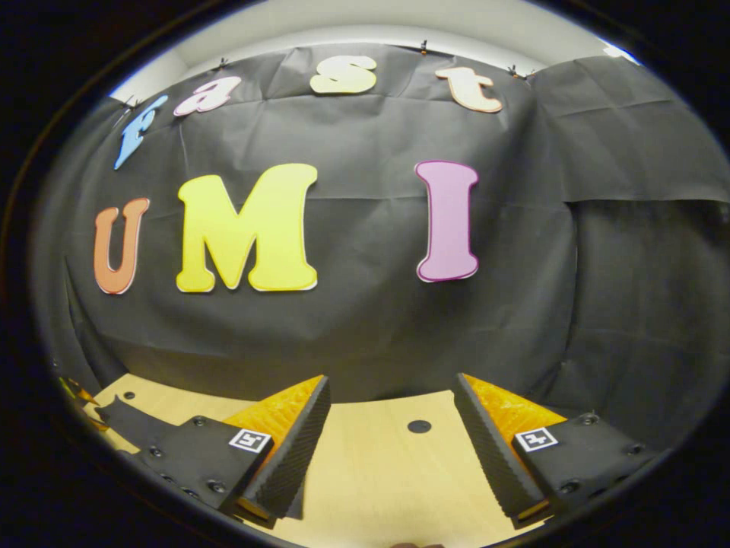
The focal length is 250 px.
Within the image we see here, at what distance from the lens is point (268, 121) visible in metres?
0.496

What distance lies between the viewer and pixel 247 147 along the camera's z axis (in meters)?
0.485

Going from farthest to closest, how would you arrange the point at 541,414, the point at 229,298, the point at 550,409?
the point at 550,409
the point at 229,298
the point at 541,414

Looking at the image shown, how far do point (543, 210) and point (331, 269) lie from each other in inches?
25.94

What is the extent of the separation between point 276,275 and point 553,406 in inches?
40.27

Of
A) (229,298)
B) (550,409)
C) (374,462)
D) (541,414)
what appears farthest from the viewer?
(550,409)

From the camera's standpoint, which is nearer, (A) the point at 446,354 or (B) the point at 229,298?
(B) the point at 229,298

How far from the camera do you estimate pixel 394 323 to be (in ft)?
1.881

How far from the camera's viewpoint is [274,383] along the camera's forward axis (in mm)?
555

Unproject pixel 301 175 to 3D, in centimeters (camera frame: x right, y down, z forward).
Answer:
(-15.2, -25.7, 51.1)

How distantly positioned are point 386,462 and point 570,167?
3.496ft

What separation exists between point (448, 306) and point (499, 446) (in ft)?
1.841

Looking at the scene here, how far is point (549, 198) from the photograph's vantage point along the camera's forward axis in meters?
0.579

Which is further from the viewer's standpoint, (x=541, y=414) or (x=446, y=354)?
(x=446, y=354)

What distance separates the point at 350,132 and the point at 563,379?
1.109 meters

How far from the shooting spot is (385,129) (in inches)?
21.88

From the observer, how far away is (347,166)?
534 mm

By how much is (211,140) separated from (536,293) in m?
1.051

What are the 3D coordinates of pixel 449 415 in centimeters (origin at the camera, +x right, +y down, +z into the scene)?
(20.6, 41.3, 50.2)

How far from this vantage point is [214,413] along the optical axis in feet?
1.557

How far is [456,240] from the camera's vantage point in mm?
565

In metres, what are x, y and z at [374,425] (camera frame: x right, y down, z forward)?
(0.012, 0.421, 0.492)

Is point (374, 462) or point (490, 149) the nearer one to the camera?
point (374, 462)
